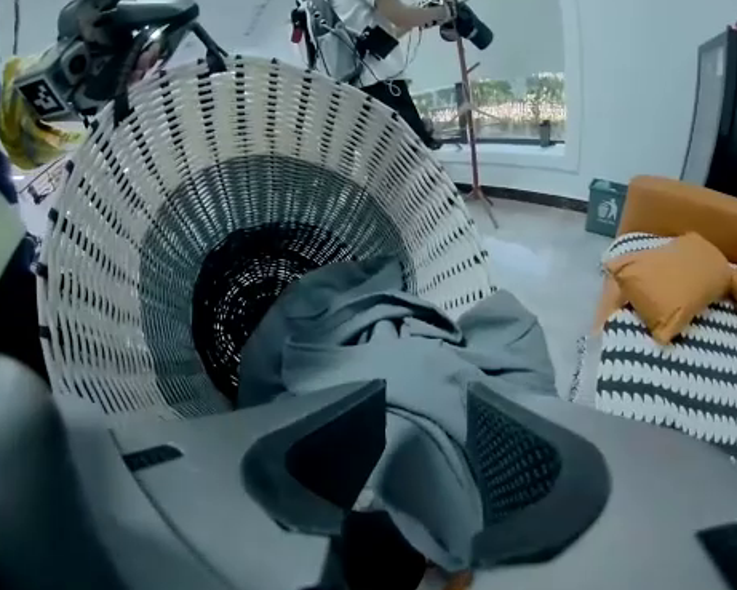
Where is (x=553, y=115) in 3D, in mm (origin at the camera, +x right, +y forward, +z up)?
(1174, 1030, 1186)

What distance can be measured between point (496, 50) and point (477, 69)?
21.1cm

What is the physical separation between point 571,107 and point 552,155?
0.32 m

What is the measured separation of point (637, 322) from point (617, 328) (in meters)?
0.04

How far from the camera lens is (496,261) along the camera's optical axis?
1.06 m

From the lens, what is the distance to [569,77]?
696mm

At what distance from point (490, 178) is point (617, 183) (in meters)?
0.91

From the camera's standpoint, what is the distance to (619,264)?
27.1 centimetres

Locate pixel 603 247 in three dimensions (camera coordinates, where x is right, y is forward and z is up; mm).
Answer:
(1164, 840, 218)

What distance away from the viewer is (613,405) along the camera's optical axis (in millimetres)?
221

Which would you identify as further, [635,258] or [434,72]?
[434,72]

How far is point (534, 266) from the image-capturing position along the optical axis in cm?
93.6

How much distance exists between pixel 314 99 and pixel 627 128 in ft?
4.99

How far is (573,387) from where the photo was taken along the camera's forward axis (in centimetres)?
29.0

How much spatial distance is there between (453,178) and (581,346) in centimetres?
181.9

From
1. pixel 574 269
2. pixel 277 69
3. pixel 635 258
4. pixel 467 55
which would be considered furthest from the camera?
pixel 467 55

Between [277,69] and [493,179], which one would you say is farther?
[493,179]

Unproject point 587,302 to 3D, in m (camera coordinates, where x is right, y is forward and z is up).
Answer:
(0.824, 0.691, -0.053)

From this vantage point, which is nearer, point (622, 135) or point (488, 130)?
point (622, 135)

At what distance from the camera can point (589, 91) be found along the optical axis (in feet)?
2.17

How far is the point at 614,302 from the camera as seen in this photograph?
13.11 inches

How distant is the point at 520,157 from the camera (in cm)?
124.0

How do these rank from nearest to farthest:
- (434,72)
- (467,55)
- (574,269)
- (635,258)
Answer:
(635,258) → (574,269) → (467,55) → (434,72)
